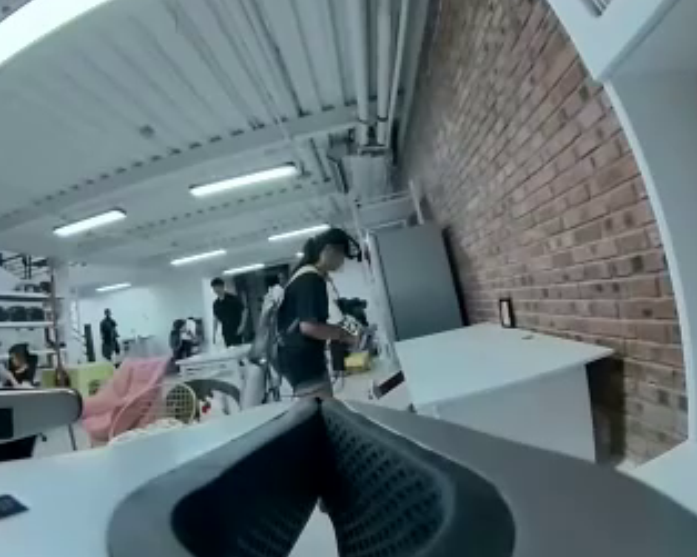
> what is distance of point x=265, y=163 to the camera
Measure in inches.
139.9 in.
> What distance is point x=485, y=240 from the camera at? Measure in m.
1.755 m.
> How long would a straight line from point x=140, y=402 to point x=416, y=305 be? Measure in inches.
83.8 in.
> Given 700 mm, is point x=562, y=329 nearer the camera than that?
No.
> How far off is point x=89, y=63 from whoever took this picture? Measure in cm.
164.0 cm.
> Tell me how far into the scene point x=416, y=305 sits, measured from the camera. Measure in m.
2.354 m.
